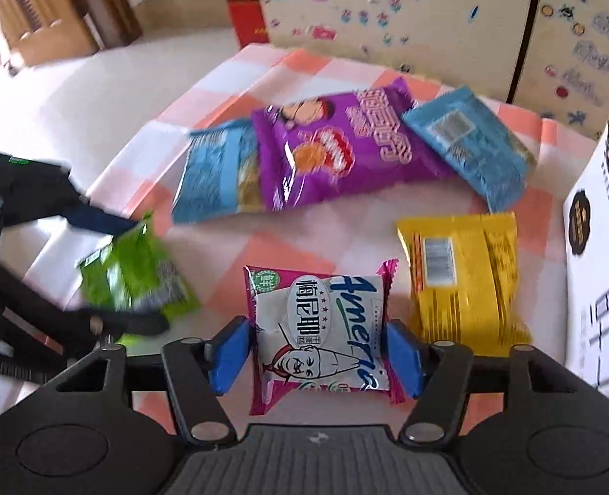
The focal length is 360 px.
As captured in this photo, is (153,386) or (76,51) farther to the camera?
(76,51)

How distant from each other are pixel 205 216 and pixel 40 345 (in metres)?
0.129

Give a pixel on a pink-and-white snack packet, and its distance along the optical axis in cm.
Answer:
(319, 333), 12.9 cm

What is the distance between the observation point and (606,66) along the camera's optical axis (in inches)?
7.04

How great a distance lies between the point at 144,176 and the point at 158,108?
66.3 cm

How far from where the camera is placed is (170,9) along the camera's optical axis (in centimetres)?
99.3

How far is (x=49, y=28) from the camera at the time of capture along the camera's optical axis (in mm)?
1009

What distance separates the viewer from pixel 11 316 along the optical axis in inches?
4.43

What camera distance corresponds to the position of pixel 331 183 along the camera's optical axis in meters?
0.203

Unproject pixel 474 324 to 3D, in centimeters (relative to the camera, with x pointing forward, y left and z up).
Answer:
(15.0, -7.7, -3.6)

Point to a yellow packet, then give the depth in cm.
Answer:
[465, 279], 16.4 cm

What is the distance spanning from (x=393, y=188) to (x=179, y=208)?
0.444 feet

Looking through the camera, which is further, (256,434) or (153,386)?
(153,386)

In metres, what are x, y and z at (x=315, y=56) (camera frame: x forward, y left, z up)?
(0.324, -0.010, 0.189)

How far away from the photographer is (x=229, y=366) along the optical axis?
11.1 cm

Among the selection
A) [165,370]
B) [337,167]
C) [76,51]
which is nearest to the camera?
[165,370]

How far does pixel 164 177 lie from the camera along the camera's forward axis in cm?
24.8

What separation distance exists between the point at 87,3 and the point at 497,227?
1457mm

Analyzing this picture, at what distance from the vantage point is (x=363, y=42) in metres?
0.303
